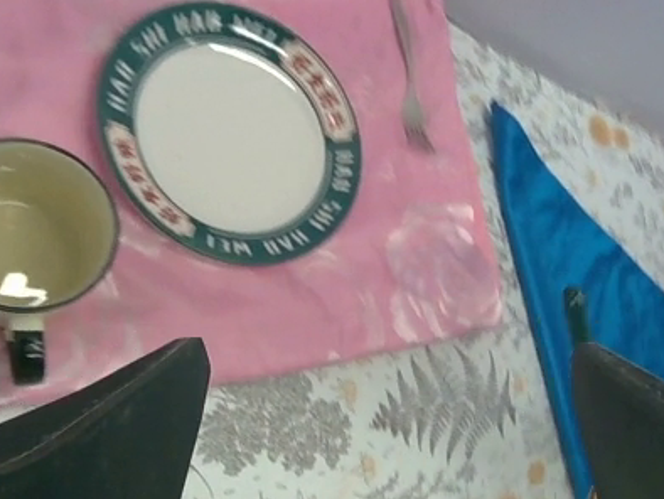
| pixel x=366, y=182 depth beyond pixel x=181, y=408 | 42.2 cm |
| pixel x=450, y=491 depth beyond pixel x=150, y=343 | 10.2 cm |
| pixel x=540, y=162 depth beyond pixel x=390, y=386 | 13.0 cm |
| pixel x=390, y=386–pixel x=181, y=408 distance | 40.9 cm |
